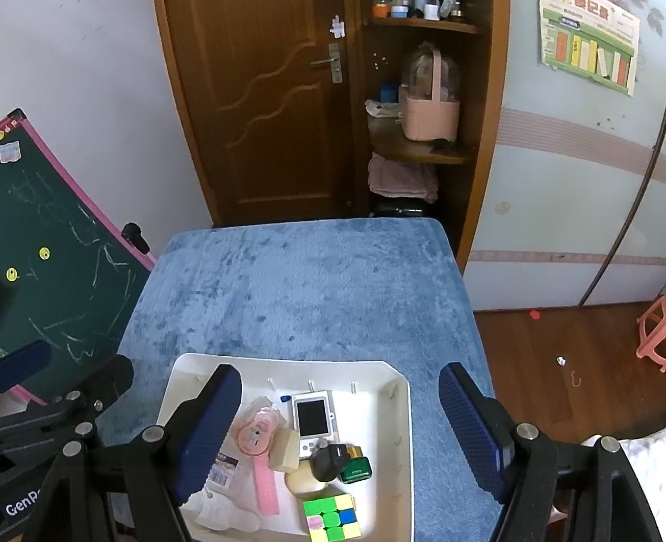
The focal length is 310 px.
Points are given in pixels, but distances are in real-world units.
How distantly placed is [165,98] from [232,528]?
1.57 meters

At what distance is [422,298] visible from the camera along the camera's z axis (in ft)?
1.75

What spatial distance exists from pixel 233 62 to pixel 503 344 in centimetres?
169.9

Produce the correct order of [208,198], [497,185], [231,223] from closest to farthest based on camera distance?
[497,185] → [208,198] → [231,223]

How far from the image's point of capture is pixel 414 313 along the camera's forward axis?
20.21 inches

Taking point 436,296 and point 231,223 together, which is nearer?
point 436,296

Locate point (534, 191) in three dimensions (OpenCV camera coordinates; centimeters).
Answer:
(64.3, -26.2, 84.0)

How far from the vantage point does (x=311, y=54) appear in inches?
44.05

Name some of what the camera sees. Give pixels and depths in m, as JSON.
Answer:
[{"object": "wardrobe", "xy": [592, 153], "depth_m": 0.701}, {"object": "cube", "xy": [332, 518], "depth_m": 0.261}]

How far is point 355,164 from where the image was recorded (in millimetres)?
1497

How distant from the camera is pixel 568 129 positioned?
2.196ft

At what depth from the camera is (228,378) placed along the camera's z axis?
0.11 metres

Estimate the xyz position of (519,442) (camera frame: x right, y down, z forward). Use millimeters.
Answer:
(54, 49, 70)

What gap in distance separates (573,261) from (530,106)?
72.1 cm

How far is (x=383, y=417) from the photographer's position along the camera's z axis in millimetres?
393

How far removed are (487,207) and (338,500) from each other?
916mm

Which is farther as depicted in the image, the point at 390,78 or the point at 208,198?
the point at 208,198

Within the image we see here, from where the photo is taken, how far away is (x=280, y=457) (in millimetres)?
329
